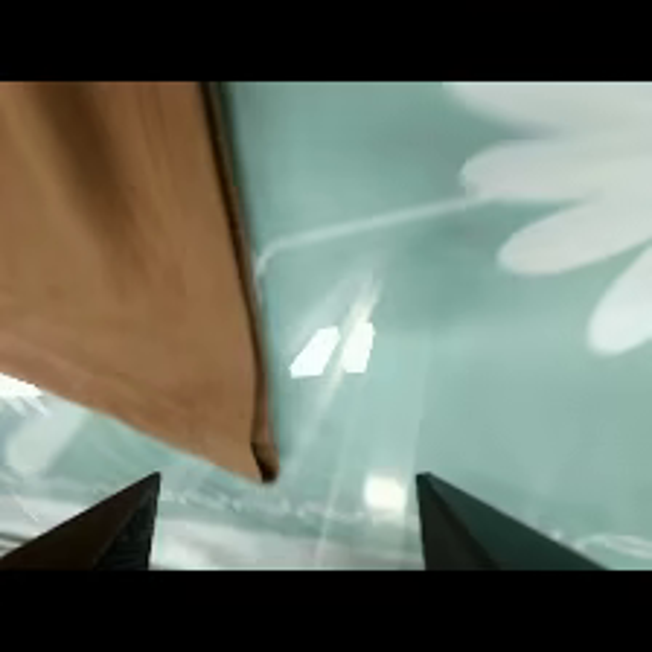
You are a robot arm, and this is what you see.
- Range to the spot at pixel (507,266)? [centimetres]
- 17.0 centimetres
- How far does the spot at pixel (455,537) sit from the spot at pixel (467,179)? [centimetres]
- 8.7 centimetres
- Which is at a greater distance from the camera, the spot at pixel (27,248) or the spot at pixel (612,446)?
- the spot at pixel (27,248)
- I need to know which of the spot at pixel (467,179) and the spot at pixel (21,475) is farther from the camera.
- the spot at pixel (21,475)
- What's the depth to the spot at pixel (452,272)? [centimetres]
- 17.8 centimetres
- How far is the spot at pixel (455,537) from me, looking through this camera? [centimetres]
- 16.5 centimetres
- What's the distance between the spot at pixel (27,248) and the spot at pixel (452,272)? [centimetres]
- 16.2 centimetres
